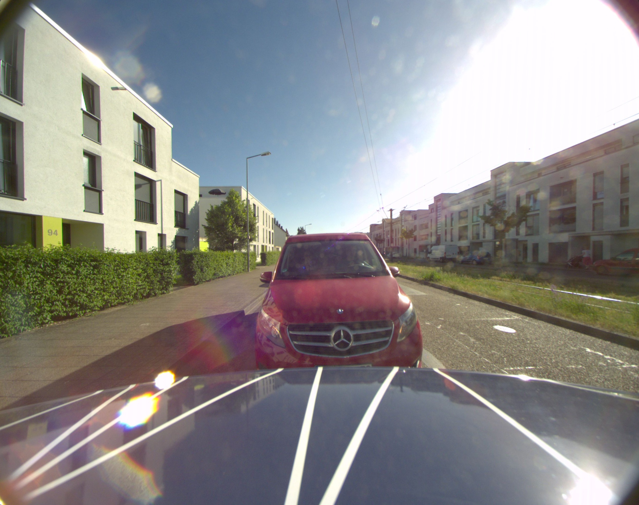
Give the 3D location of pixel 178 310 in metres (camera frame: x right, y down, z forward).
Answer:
(-3.93, 1.52, 6.20)

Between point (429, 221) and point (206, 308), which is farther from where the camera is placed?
point (429, 221)

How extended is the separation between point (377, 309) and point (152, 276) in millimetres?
7445

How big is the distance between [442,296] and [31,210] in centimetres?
1345

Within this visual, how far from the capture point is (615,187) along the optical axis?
1918 centimetres

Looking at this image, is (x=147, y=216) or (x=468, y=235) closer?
(x=147, y=216)

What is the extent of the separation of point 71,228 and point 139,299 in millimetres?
5888

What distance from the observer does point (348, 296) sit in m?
2.64

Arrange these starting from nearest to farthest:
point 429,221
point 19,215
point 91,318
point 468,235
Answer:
point 91,318 < point 19,215 < point 468,235 < point 429,221

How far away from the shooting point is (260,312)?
9.44 ft

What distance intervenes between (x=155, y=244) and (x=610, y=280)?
24357mm

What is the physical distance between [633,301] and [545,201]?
25059 mm

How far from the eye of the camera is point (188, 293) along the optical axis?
841 cm

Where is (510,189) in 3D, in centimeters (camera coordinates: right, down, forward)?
(2483, -859, 2940)

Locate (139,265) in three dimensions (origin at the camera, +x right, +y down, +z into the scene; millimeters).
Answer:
(-5229, 299, 6468)

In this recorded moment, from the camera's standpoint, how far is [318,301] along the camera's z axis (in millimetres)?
2538

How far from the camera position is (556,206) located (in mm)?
23751

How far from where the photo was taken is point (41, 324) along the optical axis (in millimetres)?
4702

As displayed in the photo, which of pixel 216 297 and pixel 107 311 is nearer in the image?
pixel 107 311

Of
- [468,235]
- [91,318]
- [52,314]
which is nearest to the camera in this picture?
[52,314]

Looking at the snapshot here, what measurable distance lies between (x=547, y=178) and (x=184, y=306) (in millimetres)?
35646

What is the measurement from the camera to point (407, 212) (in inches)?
2491

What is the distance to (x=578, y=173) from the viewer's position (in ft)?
71.7
